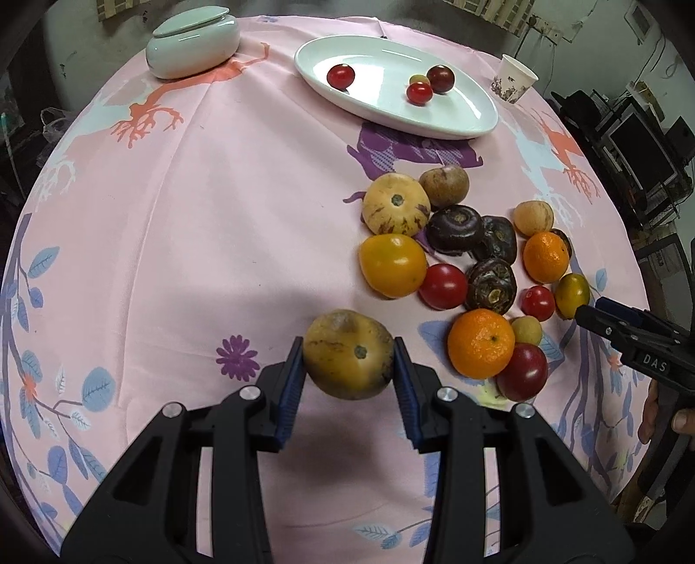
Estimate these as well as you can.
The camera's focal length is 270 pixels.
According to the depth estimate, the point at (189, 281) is 14.9 centimetres from the camera.
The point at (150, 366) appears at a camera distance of 12.4 centimetres.
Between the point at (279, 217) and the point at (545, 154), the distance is 39.6 centimetres.
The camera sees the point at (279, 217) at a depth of 17.7 centimetres.
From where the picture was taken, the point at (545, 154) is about 29.2 centimetres away.
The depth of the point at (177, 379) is 12.6 centimetres.
